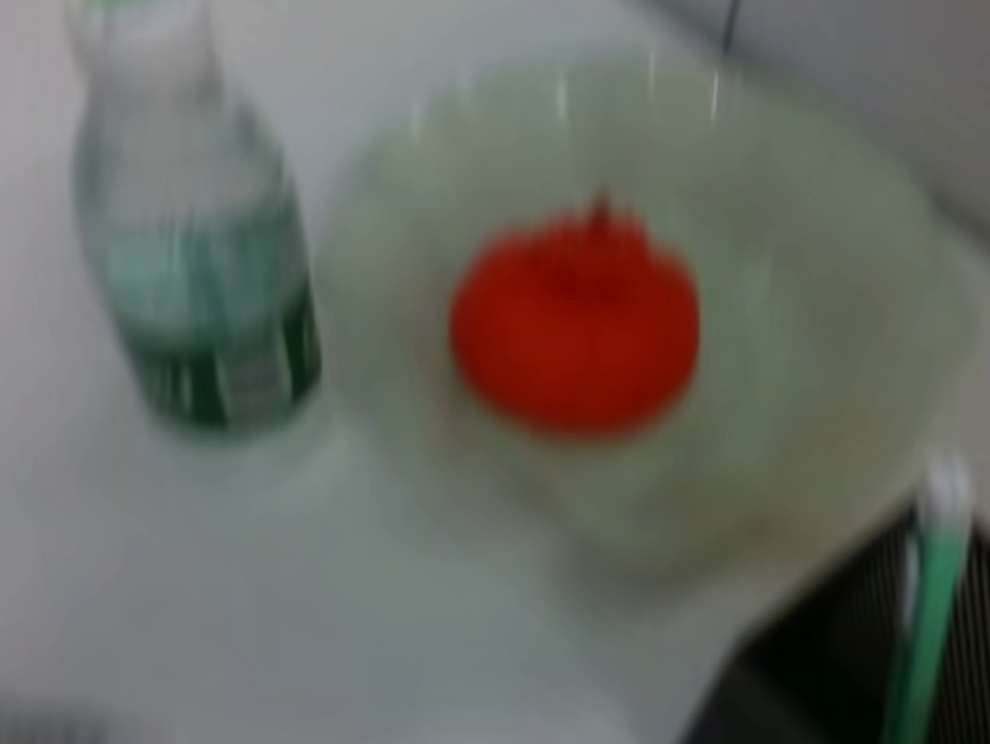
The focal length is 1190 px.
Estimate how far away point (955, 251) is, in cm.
48.4
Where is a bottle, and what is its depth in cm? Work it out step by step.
Position in the image: (186, 204)
Edge pixels: (76, 220), (285, 168)
Apparent size = sqrt((285 - 76)**2 + (220 - 168)**2) = 215 px
True size ~ 5.6 cm
Depth = focal length * true size / apparent size = 1190 * 5.6 / 215 = 31.0 cm
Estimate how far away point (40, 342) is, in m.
0.43
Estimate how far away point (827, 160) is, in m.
0.44
